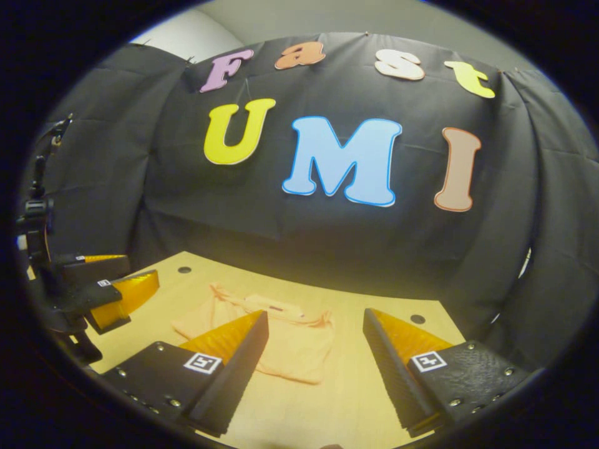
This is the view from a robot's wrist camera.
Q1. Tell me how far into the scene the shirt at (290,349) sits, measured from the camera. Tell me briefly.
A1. Maybe 36.5 cm.

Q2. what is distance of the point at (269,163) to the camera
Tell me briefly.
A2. 62.1 cm.

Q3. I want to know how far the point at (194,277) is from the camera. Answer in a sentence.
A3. The point at (194,277) sits about 62.3 cm away.

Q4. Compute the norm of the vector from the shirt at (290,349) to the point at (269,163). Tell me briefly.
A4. Close to 60.4 cm.

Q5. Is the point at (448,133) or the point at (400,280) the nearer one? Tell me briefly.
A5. The point at (448,133), by the look of it.

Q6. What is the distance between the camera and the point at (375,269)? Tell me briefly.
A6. 62.4 cm.

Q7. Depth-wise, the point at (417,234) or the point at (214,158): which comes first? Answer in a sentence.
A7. The nearer one is the point at (417,234).

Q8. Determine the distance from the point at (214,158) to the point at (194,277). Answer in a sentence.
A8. They're about 49.7 cm apart.

